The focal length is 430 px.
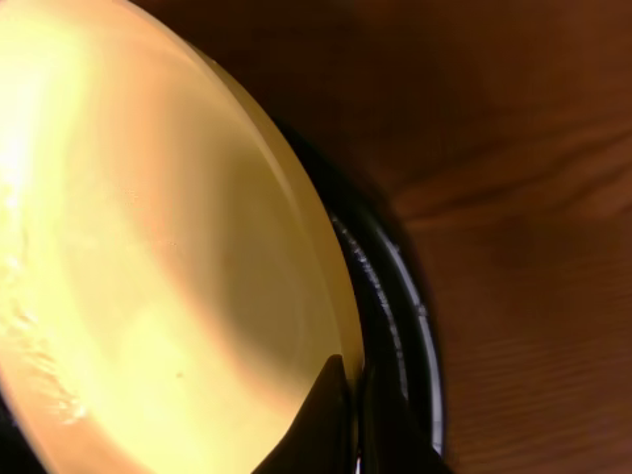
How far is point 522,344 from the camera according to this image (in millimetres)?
241

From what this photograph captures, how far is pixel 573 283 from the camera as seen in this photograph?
0.798ft

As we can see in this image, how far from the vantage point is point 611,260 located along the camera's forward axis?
0.246m

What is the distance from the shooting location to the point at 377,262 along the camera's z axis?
0.222m

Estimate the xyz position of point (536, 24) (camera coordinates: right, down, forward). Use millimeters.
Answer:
(128, -124, 237)

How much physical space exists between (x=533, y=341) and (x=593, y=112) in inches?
5.61

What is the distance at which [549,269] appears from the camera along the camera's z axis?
9.50 inches

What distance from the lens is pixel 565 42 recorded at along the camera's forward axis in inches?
9.45

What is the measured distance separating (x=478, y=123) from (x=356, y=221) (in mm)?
92

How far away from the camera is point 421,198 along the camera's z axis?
9.14 inches

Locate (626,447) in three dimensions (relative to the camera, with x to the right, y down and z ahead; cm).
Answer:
(19.4, 13.2, 25.0)

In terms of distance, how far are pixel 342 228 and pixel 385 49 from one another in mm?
100

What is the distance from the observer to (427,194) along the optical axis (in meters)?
0.233

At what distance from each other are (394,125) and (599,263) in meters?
0.151

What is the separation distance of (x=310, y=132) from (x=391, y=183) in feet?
0.169

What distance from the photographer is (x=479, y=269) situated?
0.778 ft

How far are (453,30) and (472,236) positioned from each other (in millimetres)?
115

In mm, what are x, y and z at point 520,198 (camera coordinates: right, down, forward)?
(119, -23, 238)
